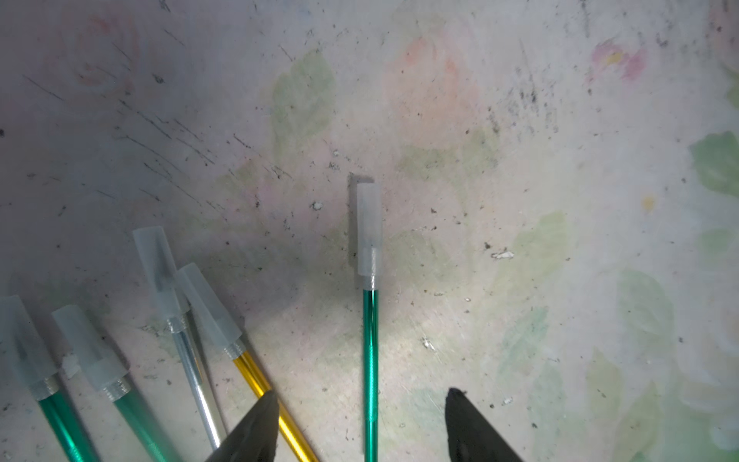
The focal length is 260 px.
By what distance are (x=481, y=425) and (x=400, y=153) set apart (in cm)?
10.3

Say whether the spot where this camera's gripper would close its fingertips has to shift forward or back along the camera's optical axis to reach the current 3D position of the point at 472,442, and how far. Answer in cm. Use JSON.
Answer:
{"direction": "back", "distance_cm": 2.6}

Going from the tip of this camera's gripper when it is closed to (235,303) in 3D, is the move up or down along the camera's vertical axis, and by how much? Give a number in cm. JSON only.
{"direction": "up", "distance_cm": 2.4}

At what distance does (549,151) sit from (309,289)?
13.4cm

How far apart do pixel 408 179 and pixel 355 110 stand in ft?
0.126

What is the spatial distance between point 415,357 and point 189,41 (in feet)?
0.568

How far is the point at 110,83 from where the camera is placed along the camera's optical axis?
111 millimetres

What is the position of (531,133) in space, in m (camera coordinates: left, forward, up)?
(-0.083, 0.126, 0.051)

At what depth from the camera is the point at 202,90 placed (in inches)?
4.49

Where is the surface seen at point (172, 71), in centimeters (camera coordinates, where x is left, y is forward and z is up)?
(8.2, 11.2, 7.1)

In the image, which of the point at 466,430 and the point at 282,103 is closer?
the point at 466,430

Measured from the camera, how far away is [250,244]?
0.124 m

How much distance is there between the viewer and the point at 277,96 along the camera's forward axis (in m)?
0.116

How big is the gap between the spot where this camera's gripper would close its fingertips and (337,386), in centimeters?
4.7

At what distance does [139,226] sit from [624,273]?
245 mm

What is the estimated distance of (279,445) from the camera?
0.455 ft

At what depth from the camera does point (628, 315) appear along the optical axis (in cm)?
14.1

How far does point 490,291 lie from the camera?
0.442 ft

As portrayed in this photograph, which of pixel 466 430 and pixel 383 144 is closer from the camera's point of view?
pixel 466 430

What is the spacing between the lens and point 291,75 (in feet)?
0.380

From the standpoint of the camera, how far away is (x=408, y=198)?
0.414 ft

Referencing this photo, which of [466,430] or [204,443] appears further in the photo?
[204,443]

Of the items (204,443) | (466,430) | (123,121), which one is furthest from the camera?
(204,443)

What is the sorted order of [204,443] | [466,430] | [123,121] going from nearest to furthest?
[466,430]
[123,121]
[204,443]

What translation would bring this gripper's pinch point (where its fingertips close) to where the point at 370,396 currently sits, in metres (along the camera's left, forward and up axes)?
(-0.005, 0.040, -0.023)

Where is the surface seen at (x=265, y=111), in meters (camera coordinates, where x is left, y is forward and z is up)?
(0.043, 0.117, 0.057)

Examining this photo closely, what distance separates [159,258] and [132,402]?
0.070 m
